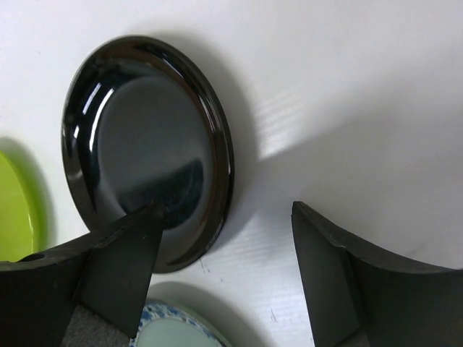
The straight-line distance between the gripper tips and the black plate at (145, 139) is 8 centimeters.
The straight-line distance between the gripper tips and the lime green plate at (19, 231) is 27 centimeters.
